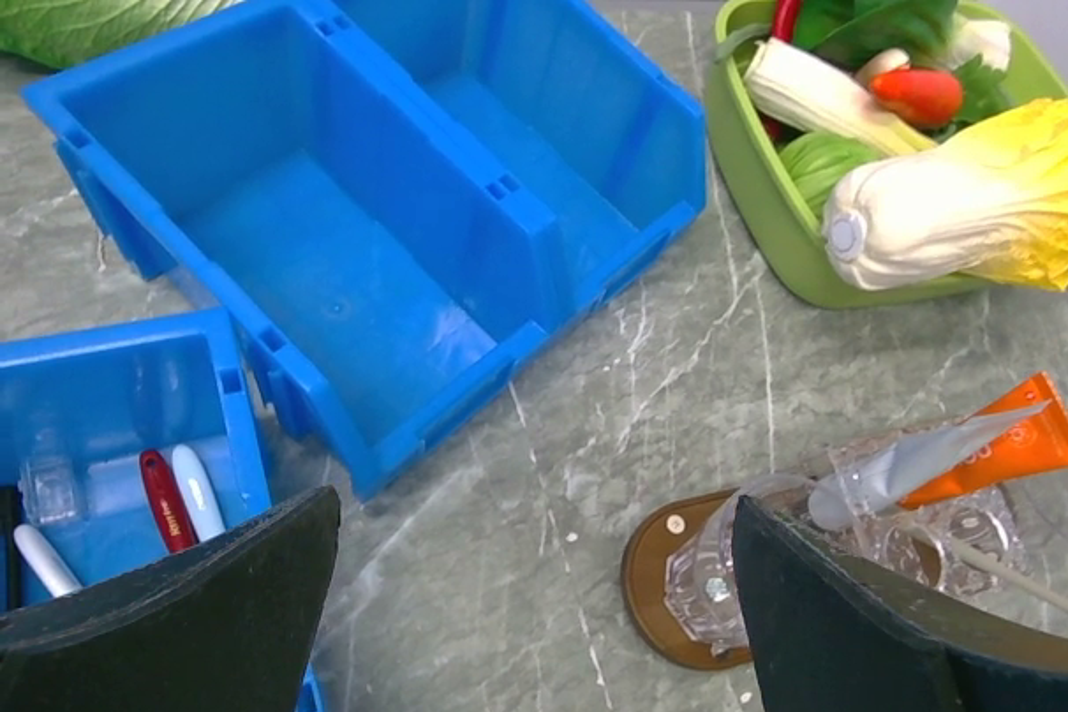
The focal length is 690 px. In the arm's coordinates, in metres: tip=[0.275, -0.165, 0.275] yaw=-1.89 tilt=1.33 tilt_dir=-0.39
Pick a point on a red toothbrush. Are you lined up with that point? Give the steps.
Red toothbrush: pixel (170, 511)
Spot straight below the gripper: (419, 652)
Error right in the picture ≈ -0.136 m
Error up in the picture ≈ 0.061 m
Picture right, in the arm's axes = (cos(yaw), sin(yaw)) = (cos(-1.89), sin(-1.89)) = (-0.314, -0.949)
Picture up, in the arm's axes = (-sin(yaw), cos(yaw)) = (0.949, -0.314)
Move = error right * picture right + error up * picture up = -0.136 * (-0.314, -0.949) + 0.061 * (0.949, -0.314) = (0.101, 0.110) m
Goal = tip + move = (0.275, -0.165) + (0.101, 0.110) = (0.376, -0.055) m
Length of the move = sqrt(0.101^2 + 0.110^2) = 0.149 m
Lined up (within 0.02 m)? 0.149 >= 0.02, so no
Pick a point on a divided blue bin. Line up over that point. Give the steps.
Divided blue bin: pixel (413, 185)
Spot straight below the gripper: (419, 652)
Error right in the picture ≈ -0.036 m
Error up in the picture ≈ 0.253 m
Picture right, in the arm's axes = (cos(yaw), sin(yaw)) = (cos(-1.89), sin(-1.89)) = (-0.314, -0.949)
Picture up, in the arm's axes = (-sin(yaw), cos(yaw)) = (0.949, -0.314)
Move = error right * picture right + error up * picture up = -0.036 * (-0.314, -0.949) + 0.253 * (0.949, -0.314) = (0.251, -0.045) m
Goal = tip + move = (0.275, -0.165) + (0.251, -0.045) = (0.526, -0.210) m
Length of the move = sqrt(0.251^2 + (-0.045)^2) = 0.255 m
Lined up before the move (within 0.02 m)? 0.255 >= 0.02, so no
